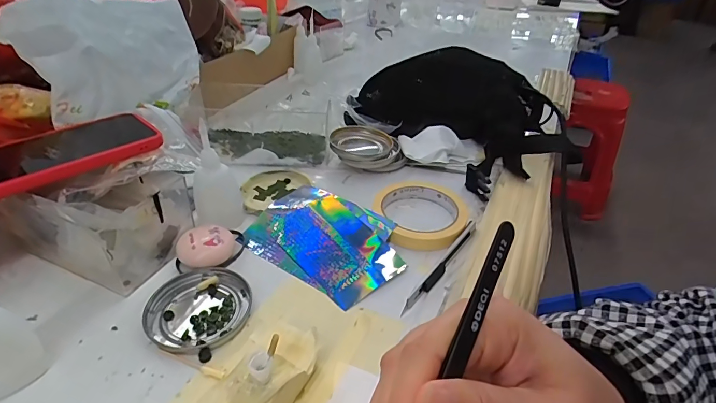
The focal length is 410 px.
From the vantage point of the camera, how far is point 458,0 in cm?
182.8

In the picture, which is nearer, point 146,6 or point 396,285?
point 396,285

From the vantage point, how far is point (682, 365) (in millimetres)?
211

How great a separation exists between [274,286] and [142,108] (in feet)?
0.825

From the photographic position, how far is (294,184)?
1.565 ft

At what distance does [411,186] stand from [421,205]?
25 millimetres

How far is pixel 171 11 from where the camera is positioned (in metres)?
0.508

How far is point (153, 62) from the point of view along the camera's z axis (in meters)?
0.479

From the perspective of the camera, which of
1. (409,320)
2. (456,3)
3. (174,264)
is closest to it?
(409,320)

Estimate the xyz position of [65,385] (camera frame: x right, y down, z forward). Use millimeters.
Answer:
(-199, 125, 275)

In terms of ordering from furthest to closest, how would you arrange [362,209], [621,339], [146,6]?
[146,6] → [362,209] → [621,339]

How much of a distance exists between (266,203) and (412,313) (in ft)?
0.677

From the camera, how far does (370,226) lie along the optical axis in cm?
39.7

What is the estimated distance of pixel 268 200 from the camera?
1.483 feet

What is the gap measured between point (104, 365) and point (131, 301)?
0.055 metres

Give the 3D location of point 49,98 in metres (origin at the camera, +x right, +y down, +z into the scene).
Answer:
(-0.315, -0.105, 0.415)

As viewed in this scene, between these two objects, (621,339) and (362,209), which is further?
(362,209)

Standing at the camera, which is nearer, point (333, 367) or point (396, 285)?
point (333, 367)

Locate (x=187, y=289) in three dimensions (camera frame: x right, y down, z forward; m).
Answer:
(-0.144, 0.075, 0.343)

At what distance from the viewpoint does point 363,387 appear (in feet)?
0.920

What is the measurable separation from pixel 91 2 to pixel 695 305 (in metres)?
0.615

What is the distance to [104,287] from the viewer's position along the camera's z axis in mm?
342
